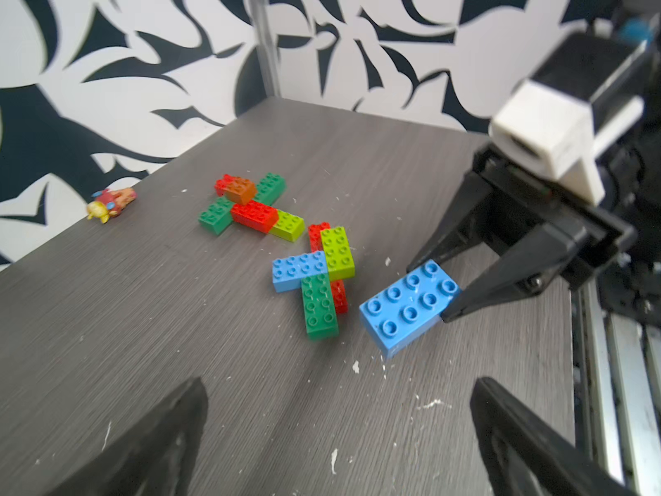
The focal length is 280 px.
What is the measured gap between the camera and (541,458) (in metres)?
0.066

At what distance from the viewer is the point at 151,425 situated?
0.073 metres

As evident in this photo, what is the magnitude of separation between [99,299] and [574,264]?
1.658ft

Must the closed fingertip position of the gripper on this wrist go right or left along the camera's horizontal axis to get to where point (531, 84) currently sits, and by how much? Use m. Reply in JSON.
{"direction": "right", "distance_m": 0.085}

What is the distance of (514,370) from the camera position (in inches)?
11.00

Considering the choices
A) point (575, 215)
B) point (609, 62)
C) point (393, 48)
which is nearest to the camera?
point (609, 62)

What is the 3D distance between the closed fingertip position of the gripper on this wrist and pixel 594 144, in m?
0.148

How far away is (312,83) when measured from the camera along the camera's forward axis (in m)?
0.767

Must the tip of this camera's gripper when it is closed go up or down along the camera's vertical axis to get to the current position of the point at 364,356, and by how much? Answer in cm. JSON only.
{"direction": "down", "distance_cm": 6.1}

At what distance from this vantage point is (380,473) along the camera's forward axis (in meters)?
0.236

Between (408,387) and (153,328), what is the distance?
0.298 metres

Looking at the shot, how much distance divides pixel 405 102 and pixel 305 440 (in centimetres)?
69.4

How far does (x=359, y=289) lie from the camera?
0.352 meters

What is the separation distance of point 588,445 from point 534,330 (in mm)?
99

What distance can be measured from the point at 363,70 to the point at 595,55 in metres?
0.675

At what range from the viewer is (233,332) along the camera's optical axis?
326 millimetres

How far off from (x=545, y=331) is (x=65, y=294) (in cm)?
60.1

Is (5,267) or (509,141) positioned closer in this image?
(509,141)

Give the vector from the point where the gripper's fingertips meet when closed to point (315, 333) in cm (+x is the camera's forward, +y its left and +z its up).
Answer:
(18.7, 1.6, -3.3)

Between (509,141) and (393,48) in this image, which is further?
(393,48)

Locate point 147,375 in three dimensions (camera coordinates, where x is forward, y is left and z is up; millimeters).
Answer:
(302, 196, -127)

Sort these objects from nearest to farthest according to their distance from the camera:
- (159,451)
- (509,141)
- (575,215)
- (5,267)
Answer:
(159,451)
(509,141)
(575,215)
(5,267)

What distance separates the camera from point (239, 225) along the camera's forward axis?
44.6cm

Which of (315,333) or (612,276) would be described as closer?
(315,333)

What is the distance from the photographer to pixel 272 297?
0.354 metres

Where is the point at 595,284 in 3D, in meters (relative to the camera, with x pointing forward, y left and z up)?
(0.331, -0.319, -0.041)

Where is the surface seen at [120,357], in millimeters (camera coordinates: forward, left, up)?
(317, 236, -115)
